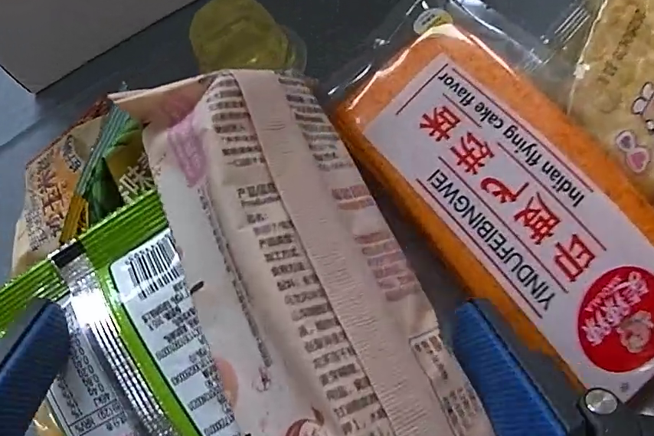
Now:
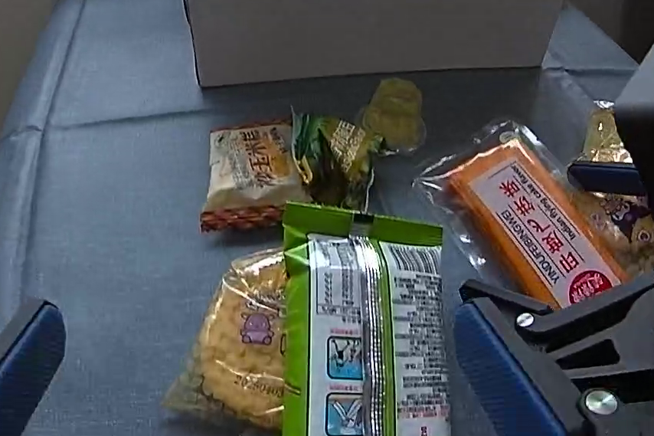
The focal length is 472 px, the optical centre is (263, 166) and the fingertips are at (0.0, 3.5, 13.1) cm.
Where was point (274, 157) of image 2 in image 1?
[66, 183]
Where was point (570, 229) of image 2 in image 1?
[570, 183]
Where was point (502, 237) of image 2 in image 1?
[435, 229]
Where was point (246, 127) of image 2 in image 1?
[50, 146]
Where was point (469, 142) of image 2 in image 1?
[367, 49]
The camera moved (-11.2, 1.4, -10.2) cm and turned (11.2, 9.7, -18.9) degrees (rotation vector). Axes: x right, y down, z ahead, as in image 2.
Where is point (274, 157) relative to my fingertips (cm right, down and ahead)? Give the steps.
Same point in image 1: (66, 183)
Lens distortion: small
Corrected for the turn = (66, 183) rotated by (-11.2, -9.7, 18.9) degrees = (-48, 195)
Disparity in x = -48 − 274 = -322 px
Pixels from centre = -48 − 263 = -311 px
Depth = (focal length × move right − pixels from centre × move ahead) ÷ disparity = (472 × (-11.2) − (-311) × (-10.2)) ÷ (-322) = (-5286.4 − 3172.2) ÷ (-322) = -8458.6 ÷ (-322) = 26.3 cm
Right of the camera = (x − centre x) × depth ÷ focal length = (274 − 263) × 26.3 ÷ 472 = 0.6 cm
Down from the camera = (y − centre y) × depth ÷ focal length = (157 − 166) × 26.3 ÷ 472 = -0.5 cm
Offset = (right, down, depth) − fingertips = (0.6, -0.5, 26.3) − (0.0, 3.5, 13.1) = (0.6, -4.0, 13.2) cm
If I closed now, would that point be between the fingertips? no
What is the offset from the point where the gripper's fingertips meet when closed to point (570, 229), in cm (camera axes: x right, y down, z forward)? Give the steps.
Same point in image 1: (570, 183)
Lens distortion: too large to triangulate
Estimated depth ≈ 21.2 cm
Right of the camera ≈ 16.4 cm
Down from the camera ≈ 3.4 cm
Offset = (right, down, depth) − fingertips = (16.4, 3.4, 21.2) − (0.0, 3.5, 13.1) = (16.4, -0.1, 8.1) cm
If I closed now, would that point be between the fingertips? no
